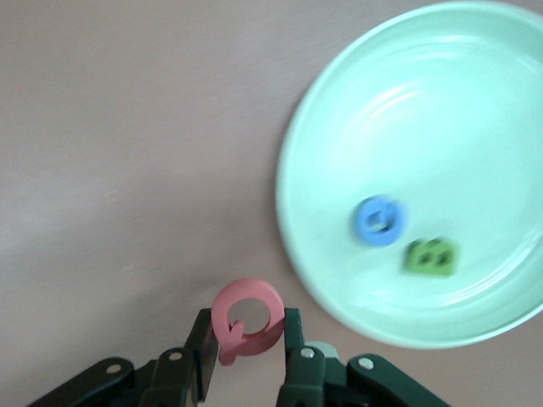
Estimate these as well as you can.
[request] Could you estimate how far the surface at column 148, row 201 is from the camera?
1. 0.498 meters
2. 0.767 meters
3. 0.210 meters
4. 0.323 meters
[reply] 3
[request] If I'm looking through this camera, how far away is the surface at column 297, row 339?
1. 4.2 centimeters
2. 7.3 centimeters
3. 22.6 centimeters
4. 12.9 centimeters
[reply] 4
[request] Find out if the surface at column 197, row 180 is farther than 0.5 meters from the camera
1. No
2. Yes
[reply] 1
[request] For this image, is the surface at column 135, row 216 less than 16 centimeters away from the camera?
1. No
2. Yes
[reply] 1
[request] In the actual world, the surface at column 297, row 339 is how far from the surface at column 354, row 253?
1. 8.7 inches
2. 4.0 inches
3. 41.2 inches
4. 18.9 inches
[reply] 2
